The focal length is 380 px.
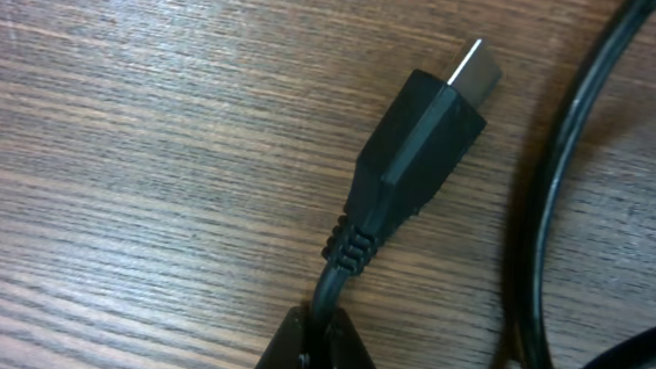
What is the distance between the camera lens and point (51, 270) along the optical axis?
100 millimetres

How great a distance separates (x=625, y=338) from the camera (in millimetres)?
97

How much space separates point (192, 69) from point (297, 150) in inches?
1.22

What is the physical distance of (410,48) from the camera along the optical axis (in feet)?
0.278

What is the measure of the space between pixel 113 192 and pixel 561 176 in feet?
0.355

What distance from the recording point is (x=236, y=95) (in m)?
0.088

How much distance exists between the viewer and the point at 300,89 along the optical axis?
0.088 meters

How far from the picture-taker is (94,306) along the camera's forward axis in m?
0.102

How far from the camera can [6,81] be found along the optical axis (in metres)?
0.090

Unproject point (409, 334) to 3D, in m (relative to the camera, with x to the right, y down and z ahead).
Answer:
(0.022, 0.040, 0.099)

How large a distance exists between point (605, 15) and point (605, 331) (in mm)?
77

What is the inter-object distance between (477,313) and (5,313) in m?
0.131

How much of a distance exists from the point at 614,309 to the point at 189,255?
0.361 ft

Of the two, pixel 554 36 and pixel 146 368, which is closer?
pixel 554 36

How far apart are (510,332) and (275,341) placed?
0.064 meters

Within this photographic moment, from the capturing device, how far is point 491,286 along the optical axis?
9.5 centimetres

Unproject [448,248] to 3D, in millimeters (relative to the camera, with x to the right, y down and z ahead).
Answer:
(30, 16, 94)

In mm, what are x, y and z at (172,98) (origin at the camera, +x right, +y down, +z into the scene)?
(-37, -21, 89)

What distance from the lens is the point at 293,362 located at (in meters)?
0.065
